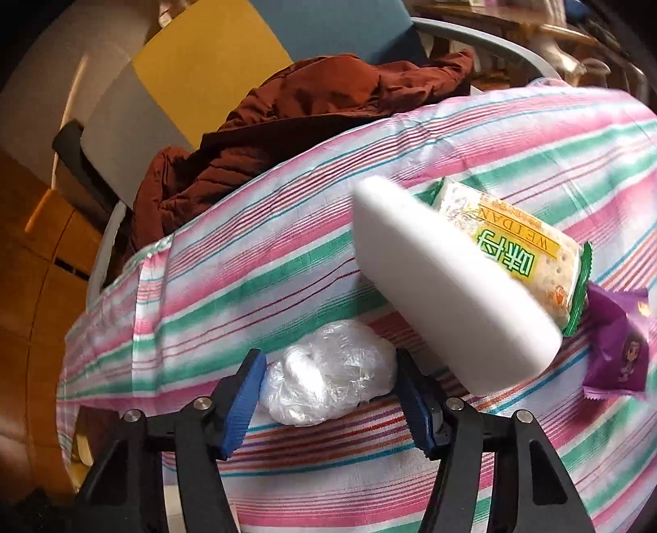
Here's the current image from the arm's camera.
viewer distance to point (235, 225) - 0.216 m.
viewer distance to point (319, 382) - 0.098 m.
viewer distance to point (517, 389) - 0.087 m.
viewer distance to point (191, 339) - 0.179 m.
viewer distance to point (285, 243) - 0.181 m.
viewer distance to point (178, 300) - 0.204 m.
